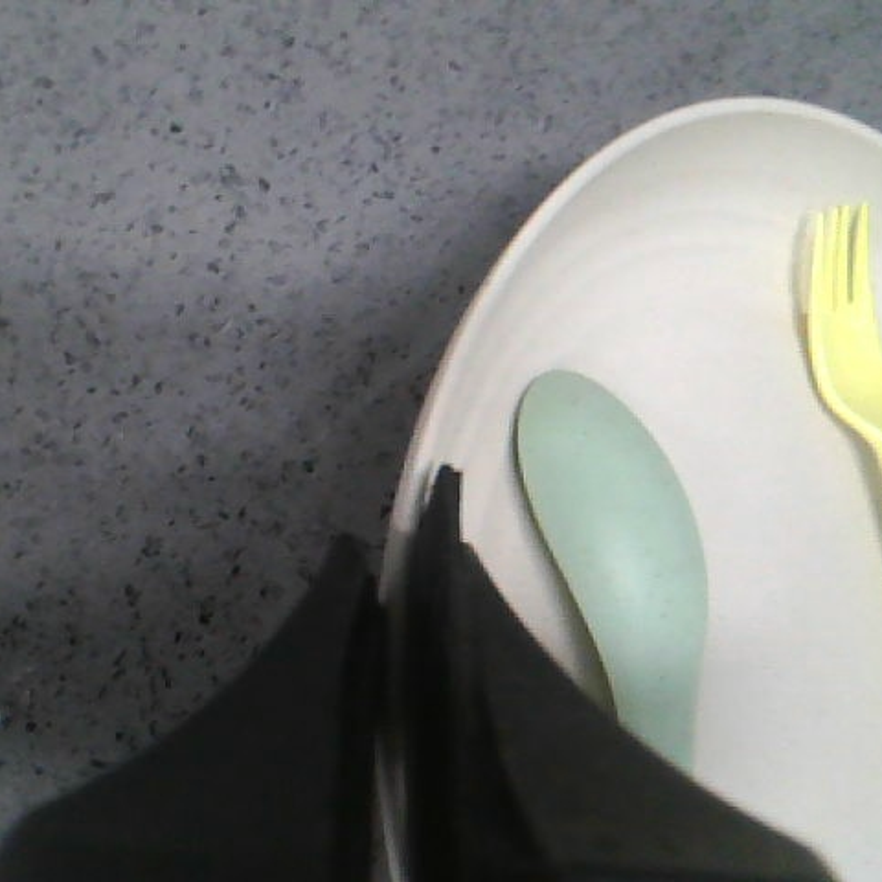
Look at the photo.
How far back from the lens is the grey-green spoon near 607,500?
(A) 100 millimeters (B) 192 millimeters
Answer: B
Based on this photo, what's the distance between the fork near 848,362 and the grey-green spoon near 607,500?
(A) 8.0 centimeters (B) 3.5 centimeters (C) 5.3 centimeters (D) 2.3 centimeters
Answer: A
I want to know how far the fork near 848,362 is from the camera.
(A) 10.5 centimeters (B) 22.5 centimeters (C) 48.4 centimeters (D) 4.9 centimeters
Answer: B
